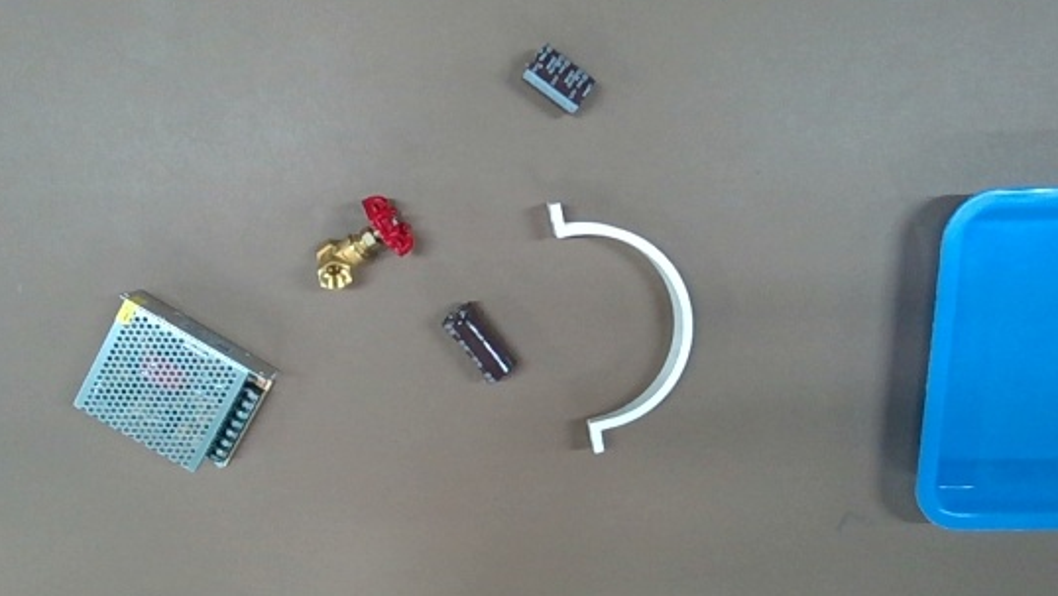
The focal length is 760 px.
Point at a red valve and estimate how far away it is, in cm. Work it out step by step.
Position in the image: (392, 229)
Edge pixels: (368, 199), (410, 251)
Size in the image = √((410 − 368)² + (251 − 199)²) = 67 px
Physical size ≈ 4.9 cm
Distance = focal length × physical size / size in the image = 760 × 4.9 / 67 = 55.6 cm
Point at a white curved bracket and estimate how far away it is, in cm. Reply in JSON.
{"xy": [567, 229], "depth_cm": 57.3}
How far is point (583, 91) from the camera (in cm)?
54.5
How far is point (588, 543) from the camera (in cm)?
64.3
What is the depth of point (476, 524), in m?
0.644
